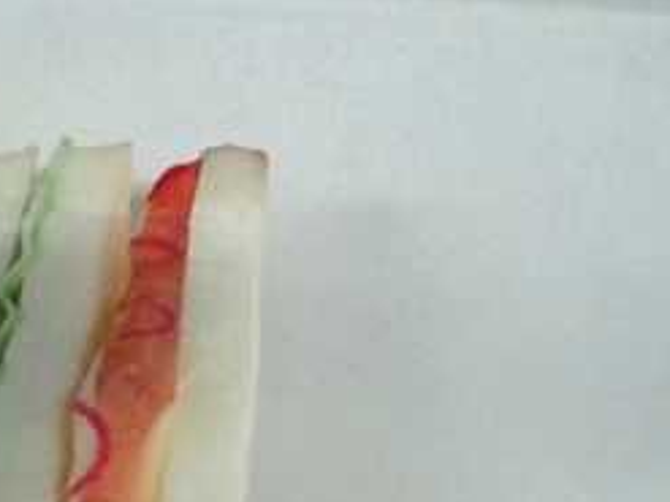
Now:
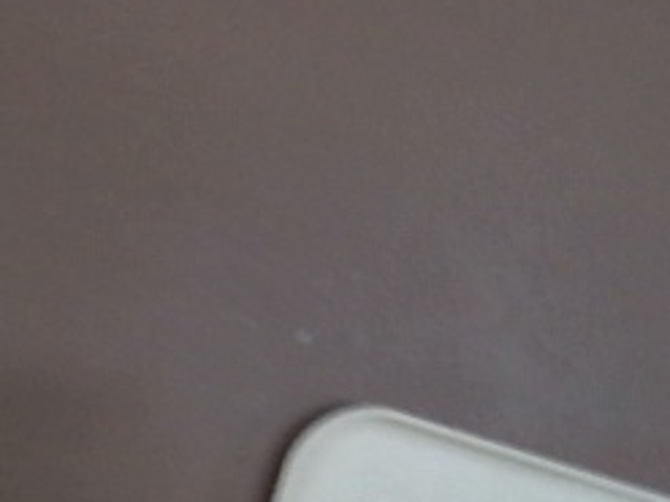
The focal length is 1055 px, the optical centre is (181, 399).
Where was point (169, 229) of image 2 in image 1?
out of view
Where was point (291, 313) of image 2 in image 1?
out of view
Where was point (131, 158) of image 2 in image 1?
out of view
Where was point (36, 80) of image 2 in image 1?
out of view
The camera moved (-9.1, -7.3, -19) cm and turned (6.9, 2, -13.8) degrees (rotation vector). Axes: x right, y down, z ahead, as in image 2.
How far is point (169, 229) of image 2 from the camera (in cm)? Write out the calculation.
Match in image 1: out of view, so can't triangulate
Depth by eye ≈ 40.2 cm
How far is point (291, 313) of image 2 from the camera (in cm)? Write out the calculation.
Match in image 1: out of view, so can't triangulate
Depth by eye ≈ 40.7 cm
